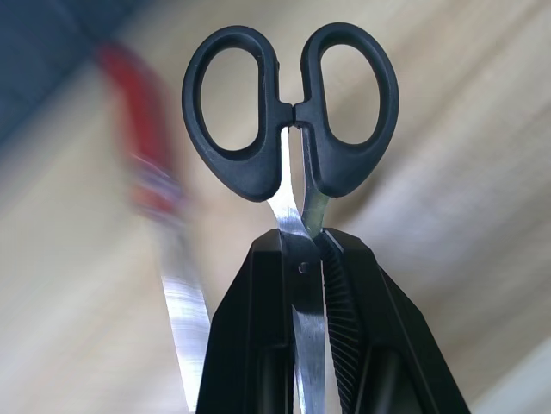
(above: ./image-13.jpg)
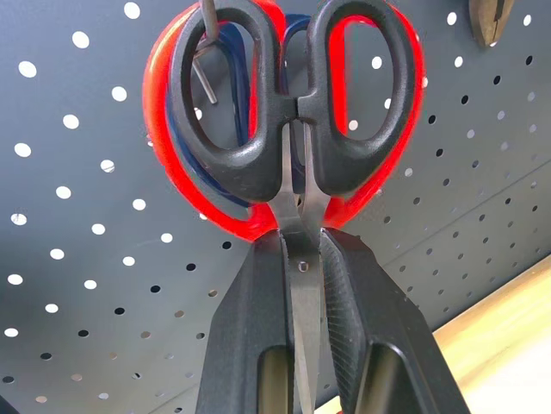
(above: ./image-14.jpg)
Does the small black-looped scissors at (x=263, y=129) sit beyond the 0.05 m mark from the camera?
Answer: yes
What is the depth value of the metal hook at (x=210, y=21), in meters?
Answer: 0.074 m
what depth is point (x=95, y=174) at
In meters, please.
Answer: 0.149 m
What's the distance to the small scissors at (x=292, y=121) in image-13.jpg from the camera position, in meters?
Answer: 0.086 m
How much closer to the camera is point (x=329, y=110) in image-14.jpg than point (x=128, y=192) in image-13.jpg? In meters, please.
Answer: 0.118 m
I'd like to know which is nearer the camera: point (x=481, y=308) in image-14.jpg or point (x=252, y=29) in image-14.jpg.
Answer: point (x=252, y=29) in image-14.jpg
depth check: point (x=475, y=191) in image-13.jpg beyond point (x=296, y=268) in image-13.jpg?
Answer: yes
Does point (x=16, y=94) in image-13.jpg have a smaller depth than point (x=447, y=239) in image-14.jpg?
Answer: yes
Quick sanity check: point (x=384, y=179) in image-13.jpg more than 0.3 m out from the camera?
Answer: no
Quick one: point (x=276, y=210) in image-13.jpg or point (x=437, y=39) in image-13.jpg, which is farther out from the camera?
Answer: point (x=437, y=39) in image-13.jpg
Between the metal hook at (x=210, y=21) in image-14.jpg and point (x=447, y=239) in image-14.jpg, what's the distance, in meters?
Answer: 0.234 m
